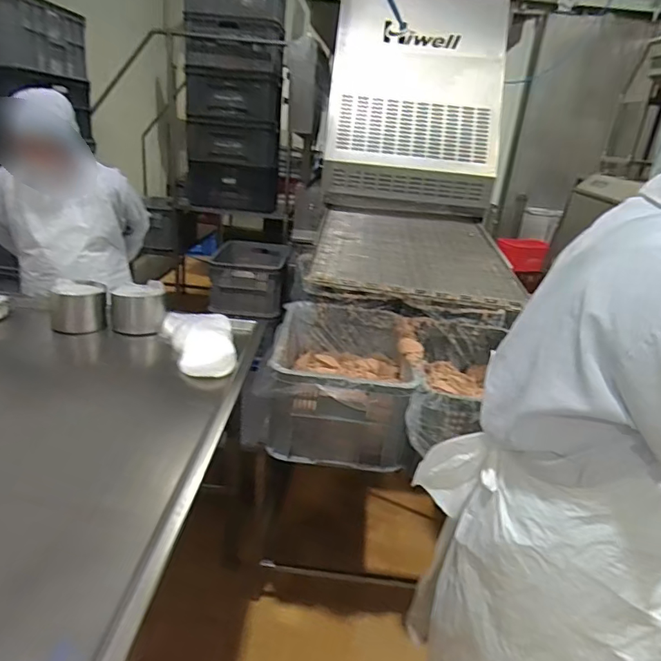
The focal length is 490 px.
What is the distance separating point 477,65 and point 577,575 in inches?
76.46

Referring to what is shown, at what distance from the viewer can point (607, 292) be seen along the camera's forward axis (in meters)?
0.61

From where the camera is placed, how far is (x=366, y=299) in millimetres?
1797

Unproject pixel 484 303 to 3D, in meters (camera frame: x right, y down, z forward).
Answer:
(0.411, -0.073, 1.304)

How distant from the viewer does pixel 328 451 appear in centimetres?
121.1

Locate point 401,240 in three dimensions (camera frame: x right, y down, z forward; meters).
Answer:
(0.254, -0.321, 1.746)

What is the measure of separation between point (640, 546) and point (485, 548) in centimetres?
21.7

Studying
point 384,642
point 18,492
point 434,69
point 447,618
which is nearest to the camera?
point 447,618

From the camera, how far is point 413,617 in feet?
3.74

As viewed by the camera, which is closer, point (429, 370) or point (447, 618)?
point (447, 618)

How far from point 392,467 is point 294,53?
2.04 metres

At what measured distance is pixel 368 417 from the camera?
118.4 centimetres

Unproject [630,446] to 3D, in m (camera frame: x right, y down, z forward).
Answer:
(0.390, 0.150, 0.636)

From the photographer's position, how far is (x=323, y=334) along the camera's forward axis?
1634 millimetres

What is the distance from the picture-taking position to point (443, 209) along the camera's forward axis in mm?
1954

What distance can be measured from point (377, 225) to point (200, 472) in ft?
4.21

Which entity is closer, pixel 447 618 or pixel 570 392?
pixel 570 392

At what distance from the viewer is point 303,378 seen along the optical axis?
1.16 meters

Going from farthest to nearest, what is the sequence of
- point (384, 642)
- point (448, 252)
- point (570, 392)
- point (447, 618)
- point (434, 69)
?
point (434, 69)
point (448, 252)
point (384, 642)
point (447, 618)
point (570, 392)

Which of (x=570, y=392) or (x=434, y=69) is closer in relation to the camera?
(x=570, y=392)

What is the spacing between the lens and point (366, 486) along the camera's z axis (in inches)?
81.82

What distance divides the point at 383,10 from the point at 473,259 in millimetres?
1203

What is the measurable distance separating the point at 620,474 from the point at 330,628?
1.12m
